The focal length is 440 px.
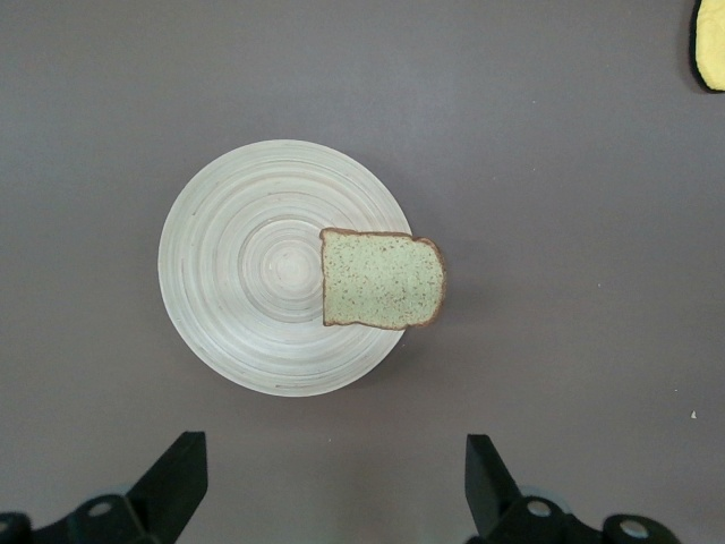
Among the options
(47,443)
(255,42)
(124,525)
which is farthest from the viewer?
(47,443)

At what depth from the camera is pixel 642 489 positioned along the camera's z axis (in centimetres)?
59.6

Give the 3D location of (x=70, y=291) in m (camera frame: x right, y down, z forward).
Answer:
(-0.372, 0.019, 0.549)

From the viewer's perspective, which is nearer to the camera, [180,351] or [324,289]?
[324,289]

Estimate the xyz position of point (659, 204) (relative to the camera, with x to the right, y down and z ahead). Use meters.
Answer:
(0.353, -0.087, 0.523)

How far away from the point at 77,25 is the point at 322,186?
32.8 cm

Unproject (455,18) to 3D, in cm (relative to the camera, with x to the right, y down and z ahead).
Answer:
(10.0, -28.8, 48.6)

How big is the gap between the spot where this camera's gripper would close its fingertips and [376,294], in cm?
33.5

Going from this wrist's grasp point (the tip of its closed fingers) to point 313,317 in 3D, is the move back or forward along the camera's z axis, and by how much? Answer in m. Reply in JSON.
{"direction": "forward", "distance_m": 0.376}

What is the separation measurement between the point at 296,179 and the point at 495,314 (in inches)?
11.56

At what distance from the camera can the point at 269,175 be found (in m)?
0.495

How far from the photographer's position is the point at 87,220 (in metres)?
0.532

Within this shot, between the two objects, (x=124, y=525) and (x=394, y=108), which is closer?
(x=124, y=525)

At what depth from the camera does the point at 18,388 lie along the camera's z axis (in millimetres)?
573

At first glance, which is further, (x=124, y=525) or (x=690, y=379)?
(x=690, y=379)

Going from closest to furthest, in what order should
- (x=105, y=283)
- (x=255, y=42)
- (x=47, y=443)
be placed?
(x=255, y=42) < (x=105, y=283) < (x=47, y=443)

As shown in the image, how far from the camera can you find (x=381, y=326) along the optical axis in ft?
1.644

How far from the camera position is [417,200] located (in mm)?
526

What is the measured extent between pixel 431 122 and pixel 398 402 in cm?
35.2

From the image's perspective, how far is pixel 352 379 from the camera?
526 millimetres

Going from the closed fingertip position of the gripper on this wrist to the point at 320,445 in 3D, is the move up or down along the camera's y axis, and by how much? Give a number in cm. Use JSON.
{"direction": "down", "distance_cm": 16.5}

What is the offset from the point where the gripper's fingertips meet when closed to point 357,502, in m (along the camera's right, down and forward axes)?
(-0.002, 0.250, 0.439)

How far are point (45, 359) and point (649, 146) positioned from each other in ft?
2.610

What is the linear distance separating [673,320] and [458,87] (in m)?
0.396

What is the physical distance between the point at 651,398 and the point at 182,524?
24.47 inches

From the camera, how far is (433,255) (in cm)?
46.8

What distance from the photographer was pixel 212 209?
0.504m
